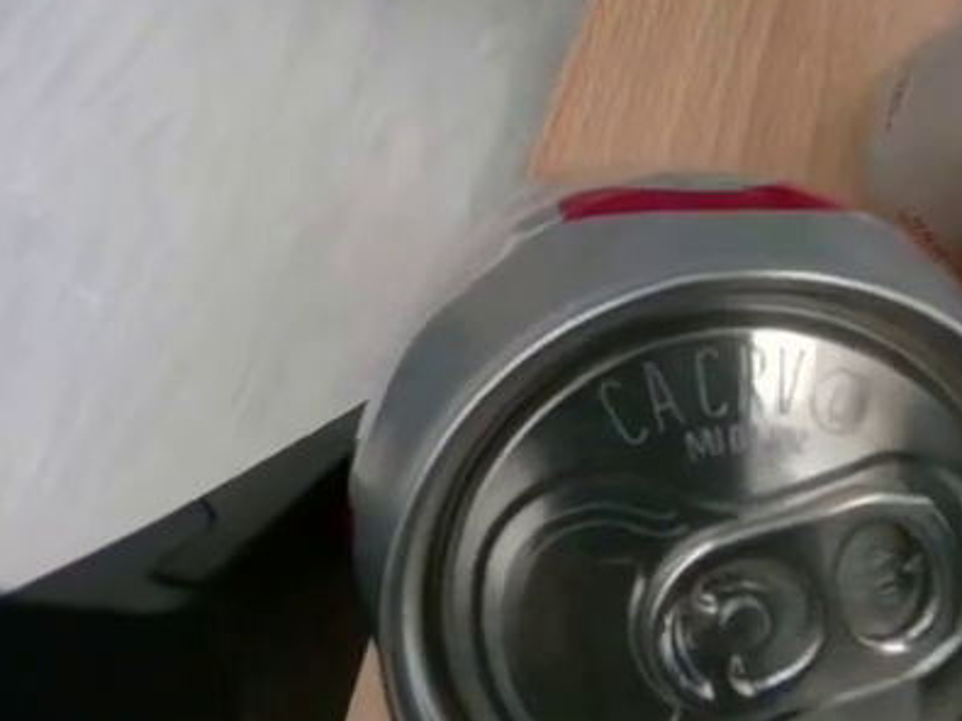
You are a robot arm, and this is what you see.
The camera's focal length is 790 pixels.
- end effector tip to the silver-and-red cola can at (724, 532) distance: 45 millimetres
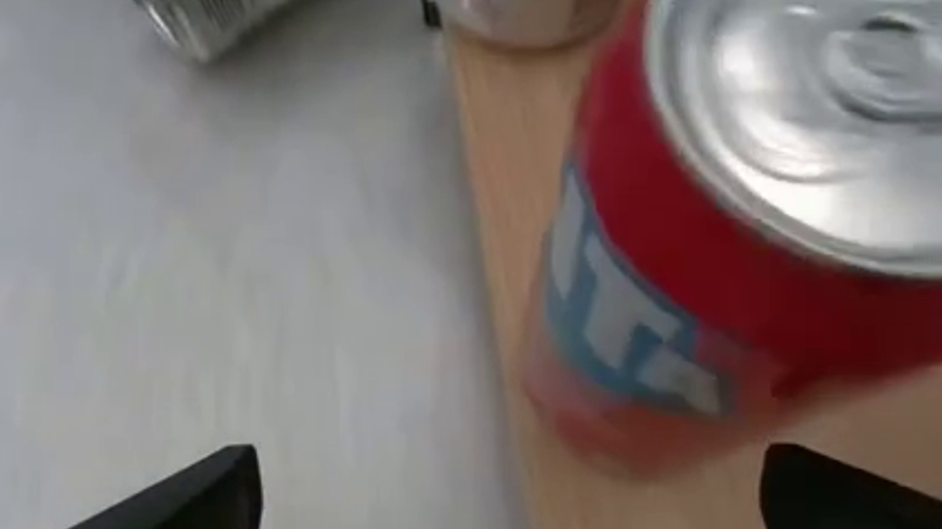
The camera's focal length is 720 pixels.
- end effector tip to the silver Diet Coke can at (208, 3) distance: 212 millimetres
